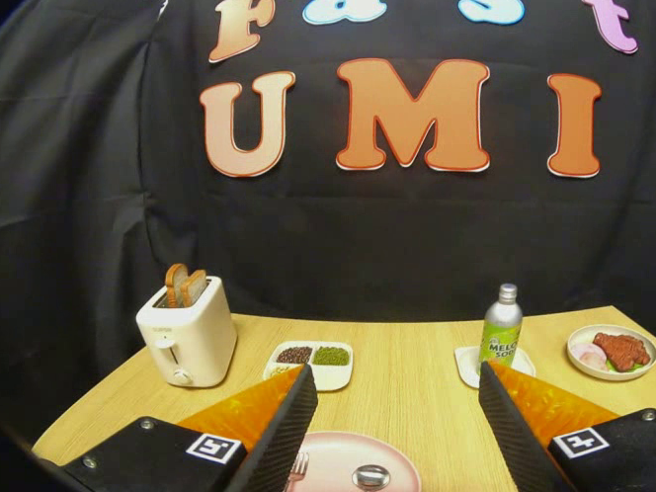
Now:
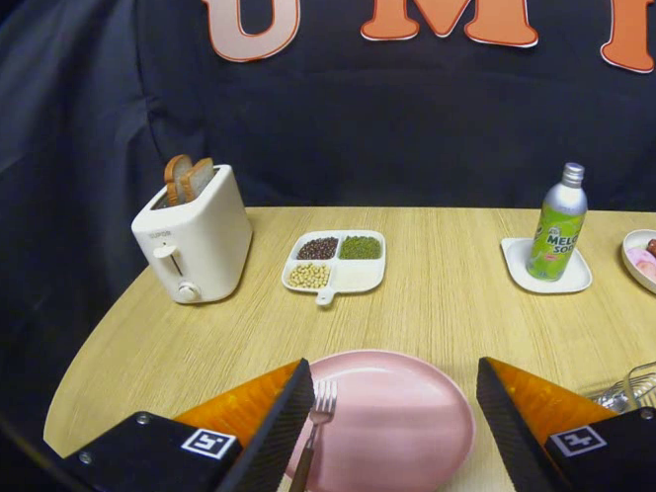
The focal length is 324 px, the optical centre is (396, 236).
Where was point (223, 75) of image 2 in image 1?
[215, 186]
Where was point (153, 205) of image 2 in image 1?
[154, 303]
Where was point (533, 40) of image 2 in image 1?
[484, 163]
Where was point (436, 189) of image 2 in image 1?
[401, 302]
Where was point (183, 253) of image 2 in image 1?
[180, 346]
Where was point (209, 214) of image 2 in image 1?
[203, 319]
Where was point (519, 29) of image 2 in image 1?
[472, 153]
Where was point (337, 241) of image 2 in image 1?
[311, 350]
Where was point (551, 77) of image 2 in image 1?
[501, 197]
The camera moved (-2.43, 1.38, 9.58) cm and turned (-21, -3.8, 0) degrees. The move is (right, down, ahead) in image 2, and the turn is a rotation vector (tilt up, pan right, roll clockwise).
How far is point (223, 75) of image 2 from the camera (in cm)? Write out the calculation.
Match in image 1: (215, 186)
Lens distortion: too large to triangulate
Estimated depth ≈ 60.8 cm
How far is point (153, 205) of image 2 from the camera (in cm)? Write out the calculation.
Match in image 1: (154, 303)
Lens distortion: too large to triangulate
Estimated depth ≈ 36.5 cm
